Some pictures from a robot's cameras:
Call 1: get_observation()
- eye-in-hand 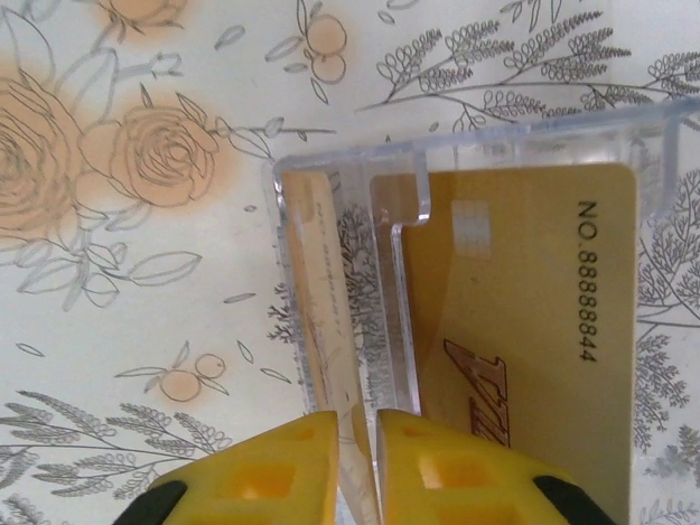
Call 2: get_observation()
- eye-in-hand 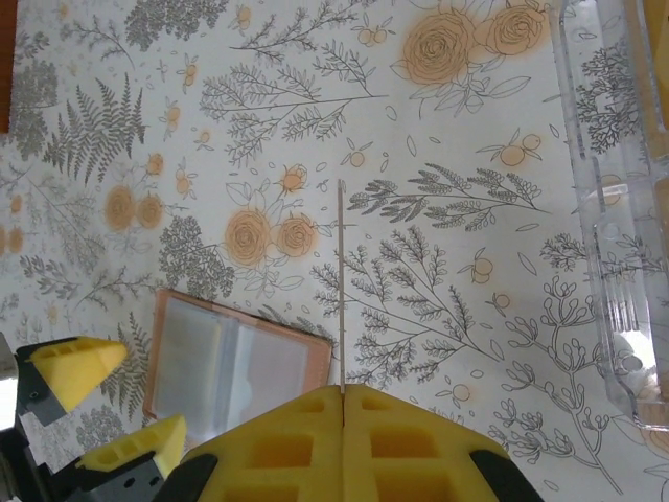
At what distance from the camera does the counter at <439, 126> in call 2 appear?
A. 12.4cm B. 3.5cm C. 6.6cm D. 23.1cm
D
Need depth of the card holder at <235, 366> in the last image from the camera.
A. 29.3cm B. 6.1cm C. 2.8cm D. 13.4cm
A
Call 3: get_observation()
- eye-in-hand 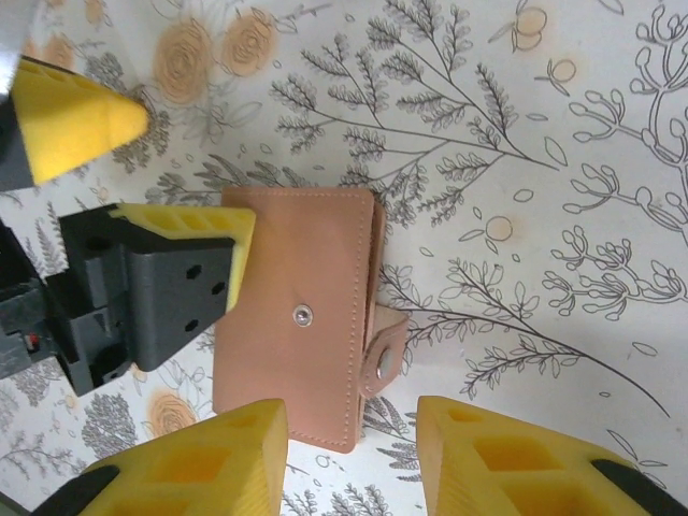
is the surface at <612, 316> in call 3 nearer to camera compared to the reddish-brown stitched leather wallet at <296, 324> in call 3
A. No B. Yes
B
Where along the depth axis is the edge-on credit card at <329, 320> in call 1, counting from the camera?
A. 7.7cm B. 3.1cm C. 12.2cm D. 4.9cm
C
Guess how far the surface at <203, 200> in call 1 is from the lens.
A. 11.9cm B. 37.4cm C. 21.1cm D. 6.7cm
A
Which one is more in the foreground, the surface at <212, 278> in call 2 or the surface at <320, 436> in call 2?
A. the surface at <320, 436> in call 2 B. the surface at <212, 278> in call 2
A
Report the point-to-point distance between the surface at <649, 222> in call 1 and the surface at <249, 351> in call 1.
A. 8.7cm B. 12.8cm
B
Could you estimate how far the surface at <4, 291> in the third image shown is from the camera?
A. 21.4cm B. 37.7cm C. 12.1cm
C
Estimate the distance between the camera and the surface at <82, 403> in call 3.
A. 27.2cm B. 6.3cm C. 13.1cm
A
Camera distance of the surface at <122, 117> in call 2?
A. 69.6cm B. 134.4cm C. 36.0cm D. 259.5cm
C
